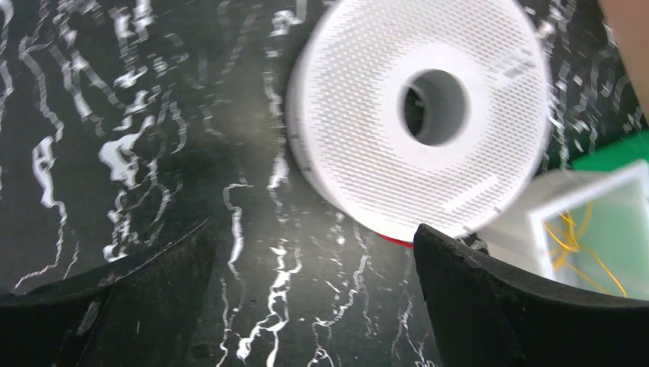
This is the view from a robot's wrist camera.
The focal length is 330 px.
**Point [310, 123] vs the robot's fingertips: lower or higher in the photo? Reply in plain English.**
In the photo, point [310, 123] appears higher than the robot's fingertips.

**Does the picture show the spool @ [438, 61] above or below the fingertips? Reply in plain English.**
The spool @ [438, 61] appears above the fingertips in the picture.

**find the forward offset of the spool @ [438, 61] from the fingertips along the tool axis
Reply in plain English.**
The axial distance from the jaws to the spool @ [438, 61] is 13.6 centimetres.

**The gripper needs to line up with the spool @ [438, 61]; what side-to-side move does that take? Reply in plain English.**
The lateral shift required before the jaws line up with the spool @ [438, 61] is 8.7 centimetres to the right.

